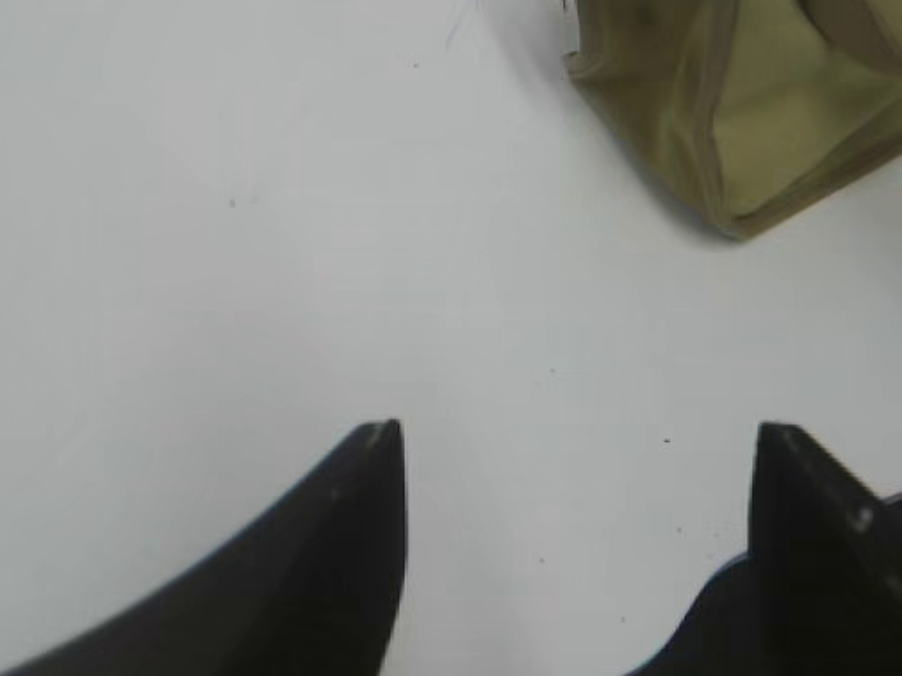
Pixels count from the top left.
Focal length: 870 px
How much should the hand move in the plane normal to the approach direction to point right at the bag at x=801, y=50, in centimeters?

About 9.6 cm to the right and 2.0 cm up.

Determine if the end effector, advanced 13 cm along its pointing direction, would still be short of the bag at x=801, y=50. Write 1 for yes and 0 for no.

1

